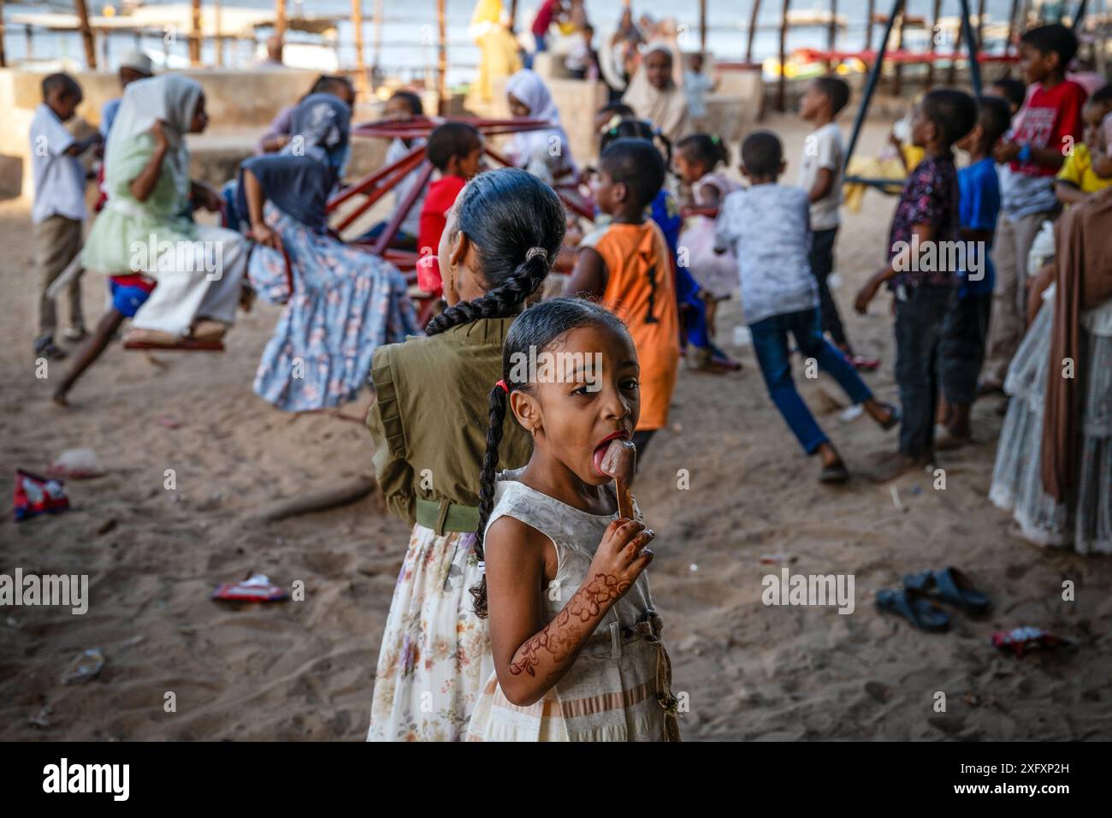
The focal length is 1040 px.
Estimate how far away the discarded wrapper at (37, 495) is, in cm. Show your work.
Endpoints: (13, 496), (68, 496)
Real span ≈ 23.7 cm
Apparent span = 68 - 13 = 55 px
Distance from the camera = focal length · real span / apparent span = 1040 · 23.7 / 55 = 448.1 cm
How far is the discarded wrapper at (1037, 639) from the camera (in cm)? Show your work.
Endpoints: (991, 640), (1072, 643)
Real span ≈ 26.7 cm
Apparent span = √((1072 - 991)² + (643 - 640)²) = 81 px
Distance from the camera = focal length · real span / apparent span = 1040 · 26.7 / 81 = 342.8 cm
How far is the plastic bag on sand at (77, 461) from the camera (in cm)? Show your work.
Endpoints: (49, 471), (102, 465)
Real span ≈ 25.1 cm
Apparent span = √((102 - 49)² + (471 - 465)²) = 53 px
Distance from the camera = focal length · real span / apparent span = 1040 · 25.1 / 53 = 492.5 cm
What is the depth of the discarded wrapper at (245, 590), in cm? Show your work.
Endpoints: (212, 595), (289, 595)
Real span ≈ 28.3 cm
Apparent span = 289 - 212 = 77 px
Distance from the camera = focal length · real span / apparent span = 1040 · 28.3 / 77 = 382.2 cm
